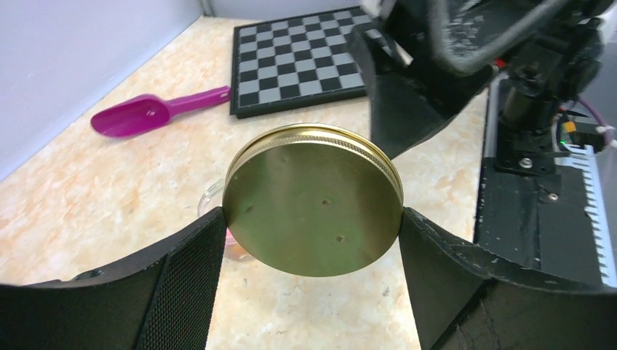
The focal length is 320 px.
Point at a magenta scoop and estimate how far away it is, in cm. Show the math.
Position in the image: (146, 112)
Edge pixels: (95, 130), (213, 89)
Size in the image = sqrt((213 - 95)**2 + (130 - 89)**2) = 125 px
Actual size ~ 20.3 cm
Distance = focal length * actual size / size in the image = 320 * 20.3 / 125 = 52.0 cm
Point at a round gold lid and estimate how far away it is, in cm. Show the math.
Position in the image: (313, 193)
Edge pixels: (225, 188), (401, 212)
Size in the image = sqrt((401 - 225)**2 + (212 - 188)**2) = 178 px
Actual size ~ 7.5 cm
Distance = focal length * actual size / size in the image = 320 * 7.5 / 178 = 13.5 cm
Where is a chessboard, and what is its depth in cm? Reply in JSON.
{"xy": [294, 68], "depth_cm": 58.3}
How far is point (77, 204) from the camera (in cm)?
46.0
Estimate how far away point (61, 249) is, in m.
0.414
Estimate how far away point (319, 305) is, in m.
0.334
